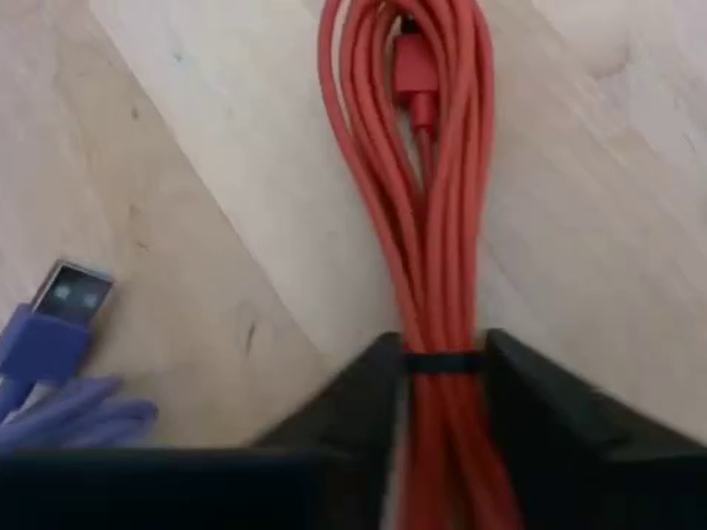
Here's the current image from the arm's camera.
open gripper how much for the USB plug located at (68,301), in cm? Answer in JSON. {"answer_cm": 1.6}
Quick one: depth of the USB plug located at (68,301), in cm? Answer in JSON. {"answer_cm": 9.9}
